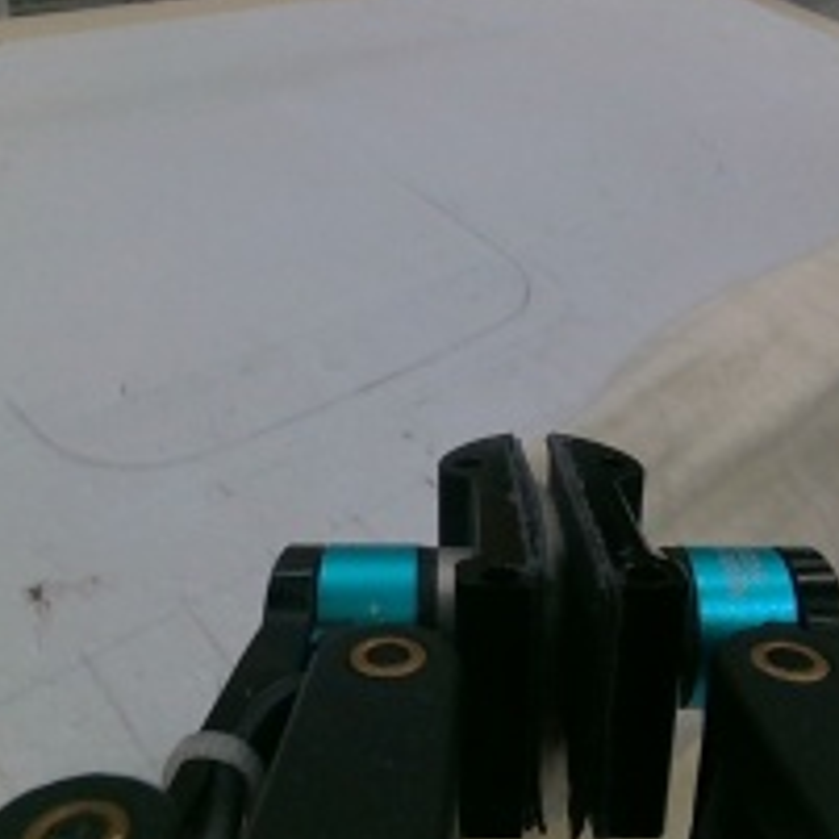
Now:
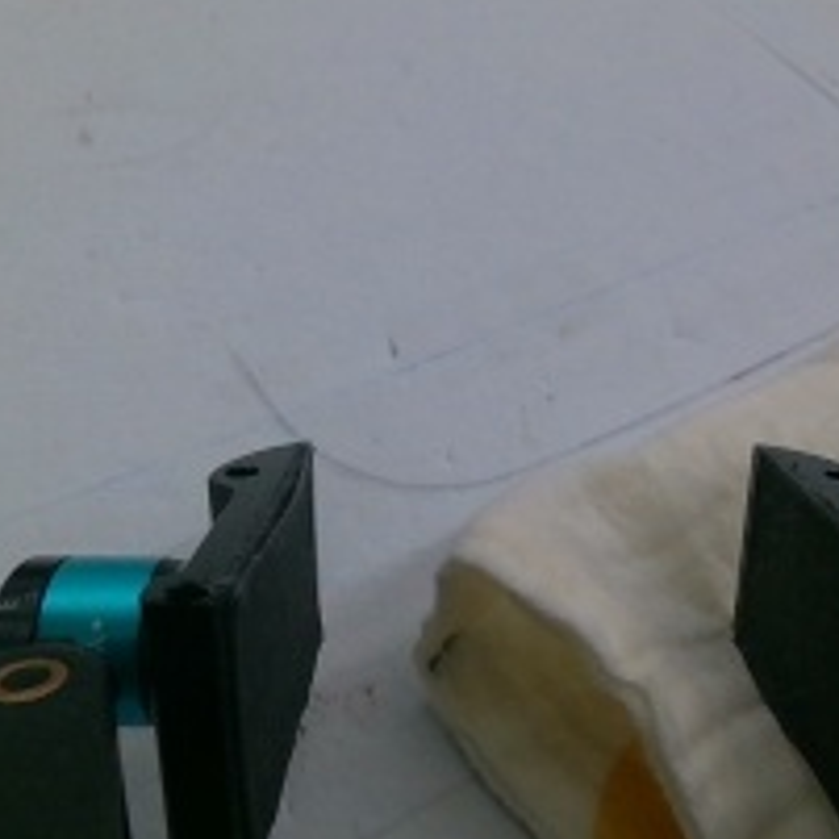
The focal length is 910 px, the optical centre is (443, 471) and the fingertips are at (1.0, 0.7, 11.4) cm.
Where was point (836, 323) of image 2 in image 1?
[439, 351]
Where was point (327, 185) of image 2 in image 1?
[80, 295]
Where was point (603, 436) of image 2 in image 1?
[267, 429]
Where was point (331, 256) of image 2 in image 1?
[81, 338]
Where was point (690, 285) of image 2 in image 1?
[337, 337]
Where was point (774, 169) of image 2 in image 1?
[406, 263]
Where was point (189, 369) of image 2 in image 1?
out of view
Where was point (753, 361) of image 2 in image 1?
[376, 378]
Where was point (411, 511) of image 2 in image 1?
[131, 481]
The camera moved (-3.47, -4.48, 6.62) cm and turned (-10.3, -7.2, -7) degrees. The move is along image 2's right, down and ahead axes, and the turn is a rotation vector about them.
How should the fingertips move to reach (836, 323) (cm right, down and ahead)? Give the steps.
Same point in image 1: (439, 351)
Lens distortion: small
With the camera's turn undone = (439, 351) rotated by (10.3, 7.2, 7) degrees = (582, 185)
Parallax in x = 582 − 836 = -254 px
Pixels from centre = 582 − 443 = 139 px
Depth = (focal length × move right − pixels from centre × move ahead) / parallax = (910 × (-3.47) − 139 × 6.62) / (-254) = (-3157.7 − 920.18) / (-254) = -4077.88 / (-254) = 16.1 cm
Right of the camera = (x − centre x) × depth / focal length = (836 − 443) × 16.1 / 910 = 7.0 cm
Down from the camera = (y − centre y) × depth / focal length = (323 − 471) × 16.1 / 910 = -2.6 cm
Offset = (right, down, depth) − fingertips = (7.0, -2.6, 16.1) − (1.0, 0.7, 11.4) = (6.0, -3.3, 4.7) cm
Between the fingers? no
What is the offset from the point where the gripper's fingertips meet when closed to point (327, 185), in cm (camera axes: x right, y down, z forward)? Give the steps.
Same point in image 1: (80, 295)
Lens distortion: small
With the camera's turn undone = (80, 295) rotated by (10.3, 7.2, 7) degrees = (225, 91)
Parallax in x = 225 − 327 = -102 px
Pixels from centre = 225 − 443 = -218 px
Depth = (focal length × move right − pixels from centre × move ahead) / parallax = (910 × (-3.47) − (-218) × 6.62) / (-102) = (-3157.7 − (-1443.16)) / (-102) = -1714.54 / (-102) = 16.8 cm
Right of the camera = (x − centre x) × depth / focal length = (327 − 443) × 16.8 / 910 = -2.1 cm
Down from the camera = (y − centre y) × depth / focal length = (185 − 471) × 16.8 / 910 = -5.3 cm
Offset = (right, down, depth) − fingertips = (-2.1, -5.3, 16.8) − (1.0, 0.7, 11.4) = (-3.1, -6.0, 5.4) cm
Between the fingers? no
